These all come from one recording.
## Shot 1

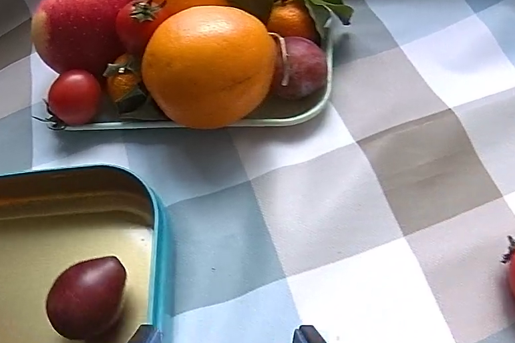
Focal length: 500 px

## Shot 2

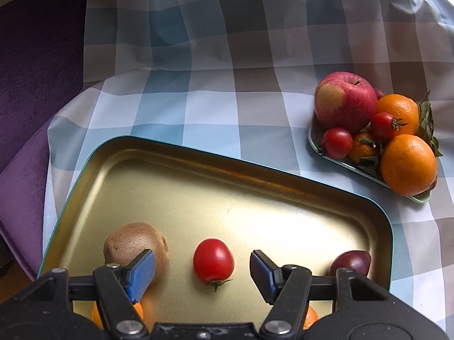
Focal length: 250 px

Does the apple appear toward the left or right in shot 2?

right

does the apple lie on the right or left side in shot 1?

left

